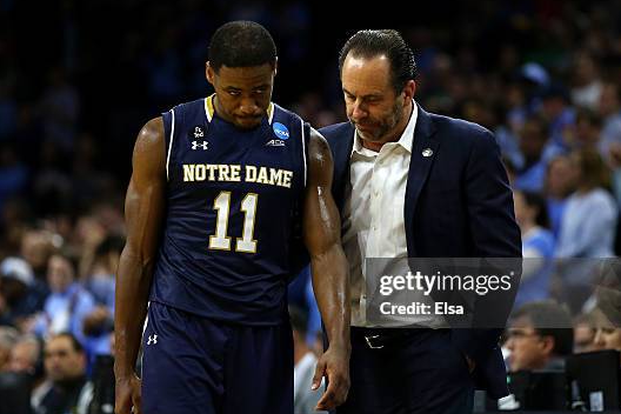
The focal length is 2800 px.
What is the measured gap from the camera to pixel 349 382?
31.4 feet

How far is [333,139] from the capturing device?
33.5 feet

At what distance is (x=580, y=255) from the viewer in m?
18.5

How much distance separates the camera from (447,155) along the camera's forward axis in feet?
32.3

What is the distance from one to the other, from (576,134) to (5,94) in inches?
439

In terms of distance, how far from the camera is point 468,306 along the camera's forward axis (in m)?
10.0

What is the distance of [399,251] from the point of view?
989 centimetres

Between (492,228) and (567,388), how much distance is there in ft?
8.96

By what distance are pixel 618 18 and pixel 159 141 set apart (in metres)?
18.8

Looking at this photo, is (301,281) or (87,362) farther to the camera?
(301,281)

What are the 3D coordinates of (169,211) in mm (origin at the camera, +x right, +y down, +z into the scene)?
(-476, 14, 9491)

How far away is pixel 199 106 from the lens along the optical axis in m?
9.59

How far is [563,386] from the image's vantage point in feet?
40.1

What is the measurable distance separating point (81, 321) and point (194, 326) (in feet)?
33.3

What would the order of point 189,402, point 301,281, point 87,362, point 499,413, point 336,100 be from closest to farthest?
point 189,402, point 499,413, point 87,362, point 301,281, point 336,100

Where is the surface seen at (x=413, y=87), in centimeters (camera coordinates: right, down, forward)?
(36, -42, 992)

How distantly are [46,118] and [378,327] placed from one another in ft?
68.8

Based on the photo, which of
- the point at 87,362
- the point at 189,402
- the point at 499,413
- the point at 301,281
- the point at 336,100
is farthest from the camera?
the point at 336,100

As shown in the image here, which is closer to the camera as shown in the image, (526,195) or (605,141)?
(526,195)

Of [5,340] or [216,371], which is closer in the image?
[216,371]

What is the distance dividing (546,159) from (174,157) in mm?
11657

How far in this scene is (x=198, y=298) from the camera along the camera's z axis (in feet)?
30.5

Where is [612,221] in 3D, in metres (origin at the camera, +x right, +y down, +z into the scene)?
(1.98, 0.10, 18.41)
